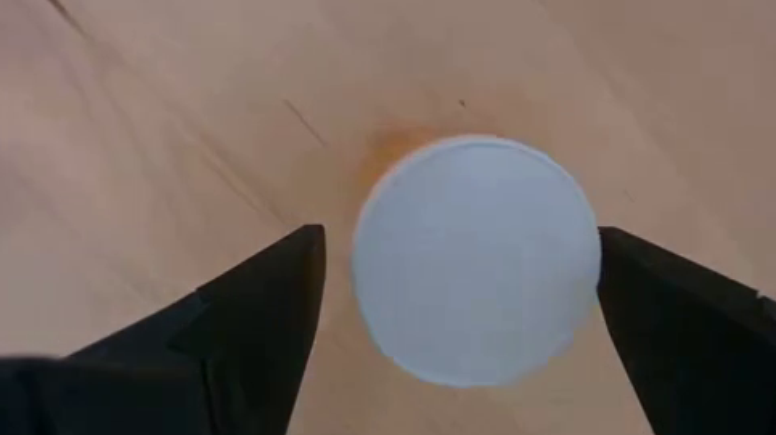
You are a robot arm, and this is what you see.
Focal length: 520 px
tool tip to the white cap @ (477, 252), distance please
Answer: 0.7 inches.
